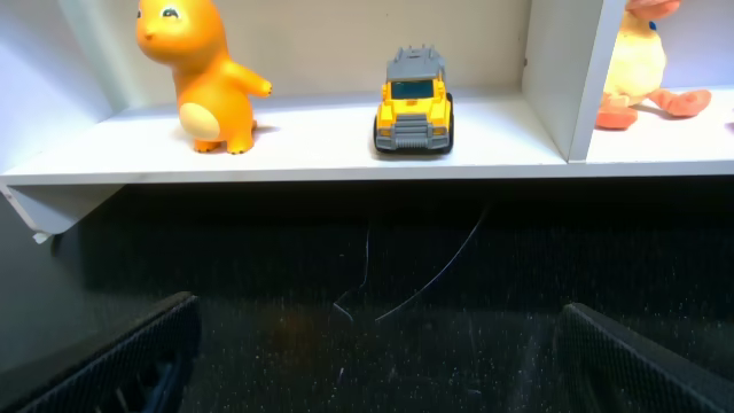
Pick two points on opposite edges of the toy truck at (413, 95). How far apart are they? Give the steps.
Physical span ~ 8.1 cm
Edge pixels: (413, 48), (413, 150)
Span in the image = 150 - 48 = 102 px
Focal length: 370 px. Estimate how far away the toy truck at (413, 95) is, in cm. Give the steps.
Distance = focal length * physical span / span in the image = 370 * 8.1 / 102 = 29.4 cm
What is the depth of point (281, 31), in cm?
44.3
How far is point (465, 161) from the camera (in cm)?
29.7
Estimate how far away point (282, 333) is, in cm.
28.6
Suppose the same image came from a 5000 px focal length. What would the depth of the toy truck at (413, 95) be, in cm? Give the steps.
Distance = focal length * physical span / span in the image = 5000 * 8.1 / 102 = 397.1 cm
